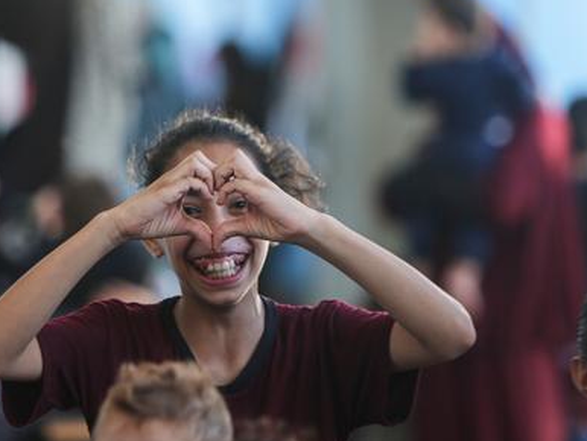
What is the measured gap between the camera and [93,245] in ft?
22.2

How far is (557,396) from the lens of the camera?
1536 centimetres

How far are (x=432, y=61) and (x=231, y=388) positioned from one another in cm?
905

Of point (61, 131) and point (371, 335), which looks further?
point (61, 131)

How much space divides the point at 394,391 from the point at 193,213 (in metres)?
0.44

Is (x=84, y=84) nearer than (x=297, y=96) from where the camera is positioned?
Yes

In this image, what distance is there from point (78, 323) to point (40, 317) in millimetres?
269

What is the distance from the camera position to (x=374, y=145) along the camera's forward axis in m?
26.5

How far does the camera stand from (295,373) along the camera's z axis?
269 inches

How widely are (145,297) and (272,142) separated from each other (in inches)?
188

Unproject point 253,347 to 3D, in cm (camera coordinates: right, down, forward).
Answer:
(-7, 21, 690)

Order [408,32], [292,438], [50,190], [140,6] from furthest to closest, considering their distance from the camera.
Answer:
[408,32], [140,6], [50,190], [292,438]

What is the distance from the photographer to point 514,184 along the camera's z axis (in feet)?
49.0

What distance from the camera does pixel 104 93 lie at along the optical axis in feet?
55.2

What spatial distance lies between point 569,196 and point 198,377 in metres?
8.69

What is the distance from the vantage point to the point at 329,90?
26.1 metres

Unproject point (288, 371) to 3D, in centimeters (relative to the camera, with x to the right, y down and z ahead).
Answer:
(-1, 25, 683)

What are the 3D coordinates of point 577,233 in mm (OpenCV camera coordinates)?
(1025, 47, 14986)

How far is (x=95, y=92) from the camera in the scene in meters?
16.7

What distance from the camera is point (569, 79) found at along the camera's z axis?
16530 millimetres

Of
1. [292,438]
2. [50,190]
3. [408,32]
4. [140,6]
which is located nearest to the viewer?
[292,438]

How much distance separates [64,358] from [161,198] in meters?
0.34
